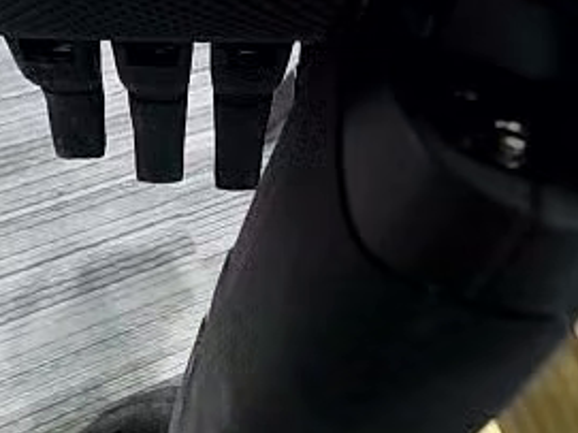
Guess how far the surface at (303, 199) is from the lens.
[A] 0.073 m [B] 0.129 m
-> [A] 0.073 m
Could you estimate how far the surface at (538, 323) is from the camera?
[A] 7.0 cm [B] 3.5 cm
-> [A] 7.0 cm
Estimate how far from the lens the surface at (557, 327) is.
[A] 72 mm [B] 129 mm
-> [A] 72 mm
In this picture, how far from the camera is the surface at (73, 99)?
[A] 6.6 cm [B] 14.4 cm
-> [B] 14.4 cm
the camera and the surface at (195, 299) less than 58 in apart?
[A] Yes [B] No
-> [A] Yes
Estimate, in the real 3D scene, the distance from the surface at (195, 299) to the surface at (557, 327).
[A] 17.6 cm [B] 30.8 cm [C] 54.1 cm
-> [C] 54.1 cm
